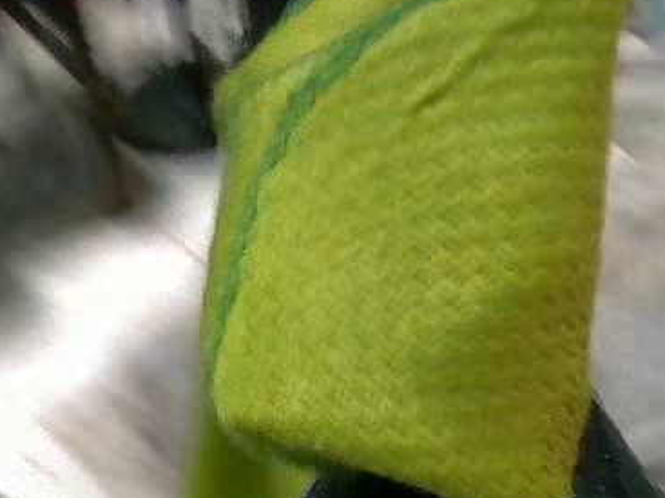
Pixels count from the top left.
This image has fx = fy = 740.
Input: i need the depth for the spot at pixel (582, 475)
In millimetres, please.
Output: 60 mm
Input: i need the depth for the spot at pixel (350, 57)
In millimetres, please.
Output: 63 mm
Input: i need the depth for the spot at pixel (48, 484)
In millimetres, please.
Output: 926 mm
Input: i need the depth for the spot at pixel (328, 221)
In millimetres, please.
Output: 62 mm
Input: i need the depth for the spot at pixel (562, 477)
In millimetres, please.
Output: 57 mm
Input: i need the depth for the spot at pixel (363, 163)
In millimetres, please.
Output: 61 mm
